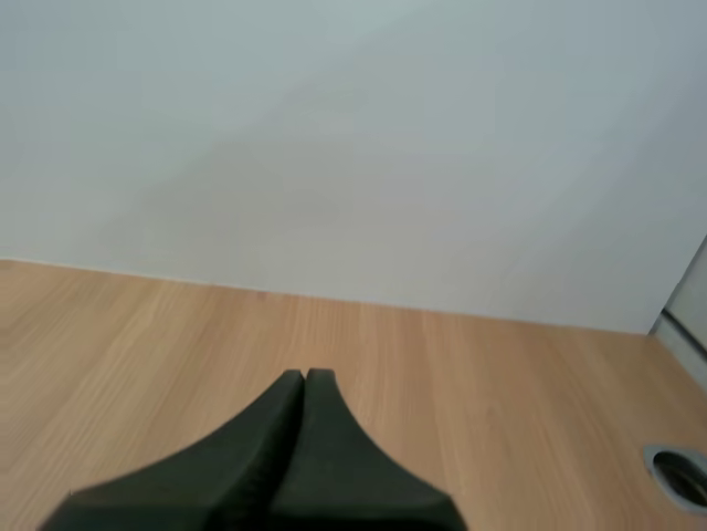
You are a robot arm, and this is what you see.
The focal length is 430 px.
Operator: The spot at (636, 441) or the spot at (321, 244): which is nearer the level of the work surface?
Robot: The spot at (636, 441)
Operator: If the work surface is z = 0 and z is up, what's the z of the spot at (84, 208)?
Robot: Approx. 9.2 centimetres
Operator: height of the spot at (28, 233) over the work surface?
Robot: Approx. 4.5 centimetres
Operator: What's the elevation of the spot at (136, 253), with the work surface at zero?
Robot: Approx. 3.5 centimetres
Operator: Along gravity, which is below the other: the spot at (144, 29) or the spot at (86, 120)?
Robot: The spot at (86, 120)
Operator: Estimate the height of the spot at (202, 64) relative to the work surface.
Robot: Approx. 27.3 centimetres
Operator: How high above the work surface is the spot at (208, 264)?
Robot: Approx. 3.1 centimetres
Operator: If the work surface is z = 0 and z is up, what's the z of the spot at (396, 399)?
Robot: Approx. 0.0 centimetres
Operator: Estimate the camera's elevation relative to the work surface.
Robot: Approx. 34.2 centimetres
